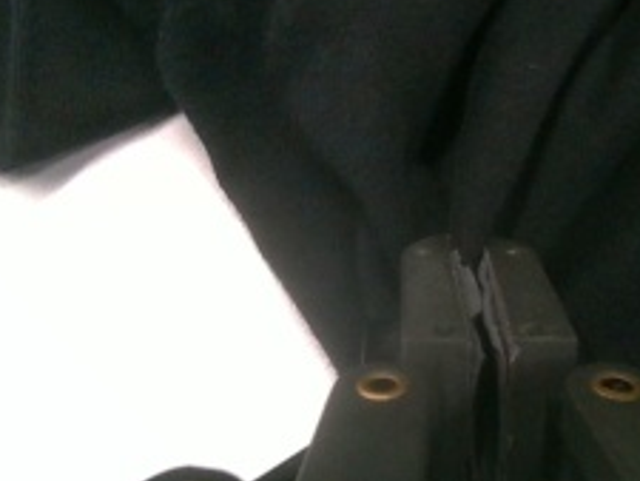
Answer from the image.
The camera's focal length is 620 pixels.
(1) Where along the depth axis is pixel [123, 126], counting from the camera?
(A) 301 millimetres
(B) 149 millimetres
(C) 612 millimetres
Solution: B
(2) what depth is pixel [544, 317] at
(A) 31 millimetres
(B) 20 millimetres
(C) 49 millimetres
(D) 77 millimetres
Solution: D
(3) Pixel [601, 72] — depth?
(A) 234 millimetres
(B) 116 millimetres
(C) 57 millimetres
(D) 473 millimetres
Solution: B
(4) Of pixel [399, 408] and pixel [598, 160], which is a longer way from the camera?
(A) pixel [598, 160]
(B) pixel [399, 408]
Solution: A
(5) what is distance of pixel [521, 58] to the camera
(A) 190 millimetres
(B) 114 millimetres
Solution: B
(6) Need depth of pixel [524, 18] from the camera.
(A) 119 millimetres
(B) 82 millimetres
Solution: A
